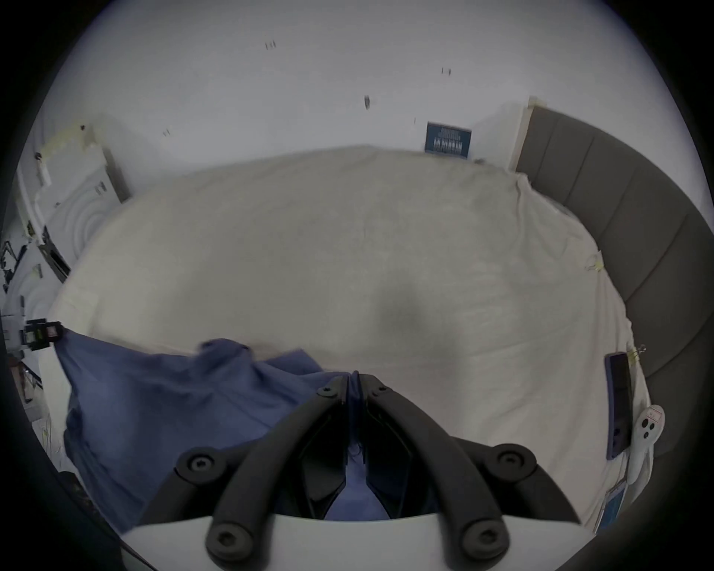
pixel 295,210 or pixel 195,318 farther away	pixel 295,210
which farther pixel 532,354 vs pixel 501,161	pixel 501,161
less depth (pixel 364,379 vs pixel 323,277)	pixel 364,379
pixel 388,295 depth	0.246 m
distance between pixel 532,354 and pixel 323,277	0.276 m
